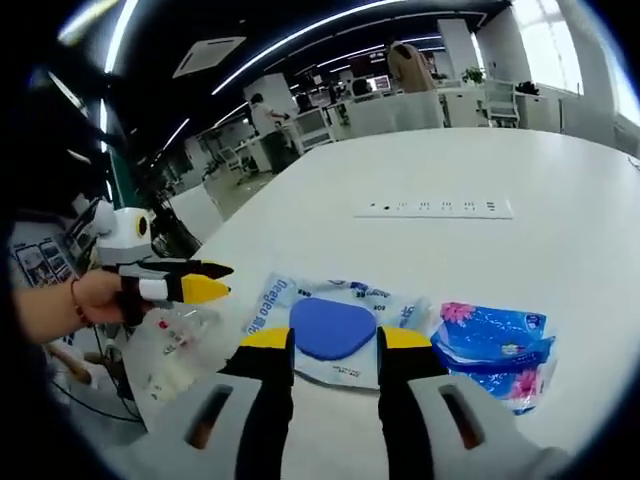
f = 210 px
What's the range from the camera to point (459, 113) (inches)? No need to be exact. Around 82 inches
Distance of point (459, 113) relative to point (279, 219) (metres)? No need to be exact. Around 2.88 metres
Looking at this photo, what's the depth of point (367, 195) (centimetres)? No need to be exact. Around 45 centimetres
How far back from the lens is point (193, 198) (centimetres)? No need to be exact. Around 168 centimetres
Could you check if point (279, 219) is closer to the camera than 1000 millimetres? Yes
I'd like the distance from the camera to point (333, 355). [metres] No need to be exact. Around 0.19 metres
